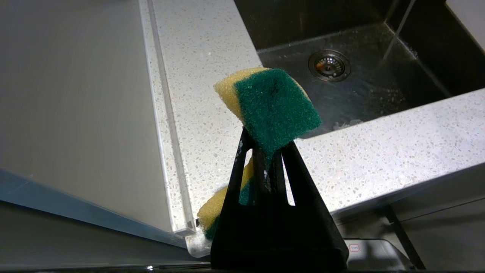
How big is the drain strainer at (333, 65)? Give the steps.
True size ≈ 11.2 cm
Opposite edges: (308, 65), (349, 65)
Size in the image = 349 − 308 = 41 px
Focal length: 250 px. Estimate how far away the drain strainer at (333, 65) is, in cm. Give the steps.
Distance from the camera = focal length × true size / size in the image = 250 × 11.2 / 41 = 68.3 cm
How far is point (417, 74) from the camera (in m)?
0.65
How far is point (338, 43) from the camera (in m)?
0.70
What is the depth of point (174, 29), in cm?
42.1
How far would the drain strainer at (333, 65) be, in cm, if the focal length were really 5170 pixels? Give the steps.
Distance from the camera = focal length × true size / size in the image = 5170 × 11.2 / 41 = 1412.3 cm
